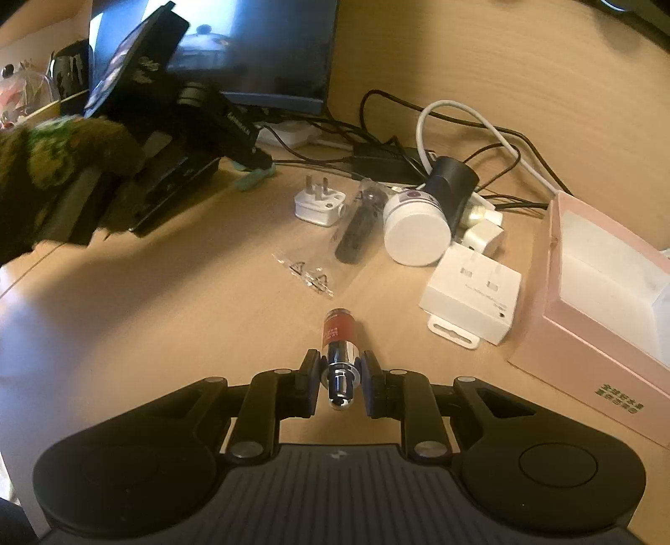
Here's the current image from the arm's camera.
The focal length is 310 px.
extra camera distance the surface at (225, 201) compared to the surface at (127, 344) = 14.0 centimeters.
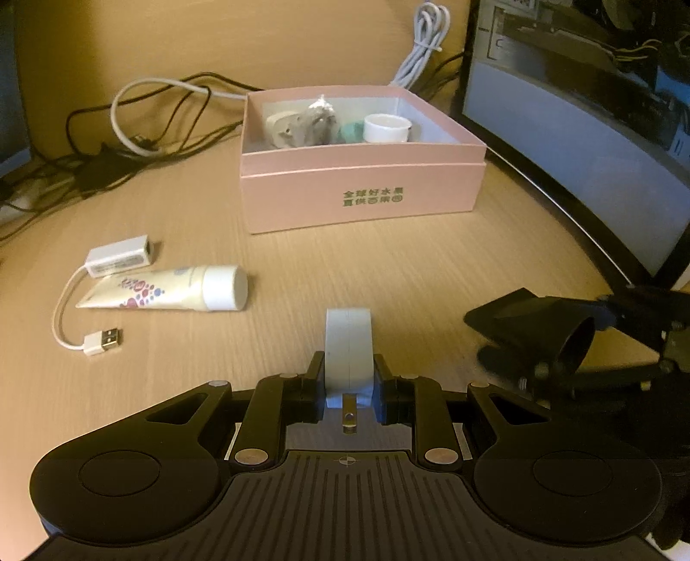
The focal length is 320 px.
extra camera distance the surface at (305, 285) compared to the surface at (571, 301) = 6.1 centimeters.
